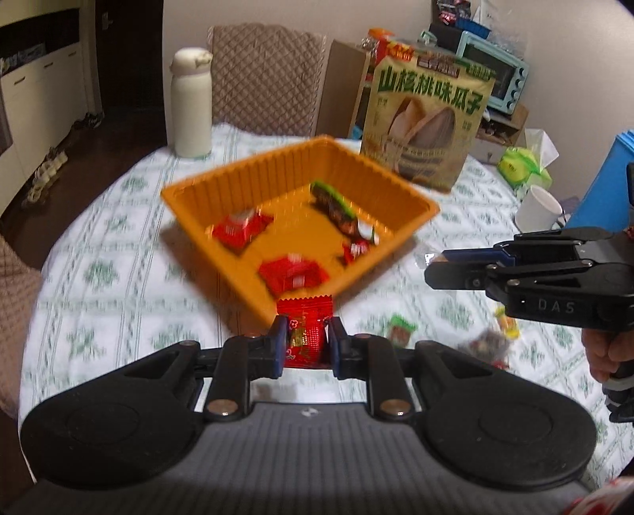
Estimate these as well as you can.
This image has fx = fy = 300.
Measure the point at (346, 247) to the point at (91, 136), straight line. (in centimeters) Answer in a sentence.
That's roughly 275.6 cm.

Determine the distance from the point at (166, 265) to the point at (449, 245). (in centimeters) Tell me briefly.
Roughly 38.5 cm in a straight line.

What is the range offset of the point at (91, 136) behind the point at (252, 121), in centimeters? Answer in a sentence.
The point at (91, 136) is 89.6 cm farther back.

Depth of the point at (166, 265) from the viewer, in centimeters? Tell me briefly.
Approximately 30.7 cm.

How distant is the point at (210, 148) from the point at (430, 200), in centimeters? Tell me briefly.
Around 37.3 cm, point to point.

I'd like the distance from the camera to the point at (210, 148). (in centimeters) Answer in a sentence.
The camera is 48.1 cm from the point at (210, 148).

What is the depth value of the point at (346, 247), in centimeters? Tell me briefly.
Roughly 34.7 cm.

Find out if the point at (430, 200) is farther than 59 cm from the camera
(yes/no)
no

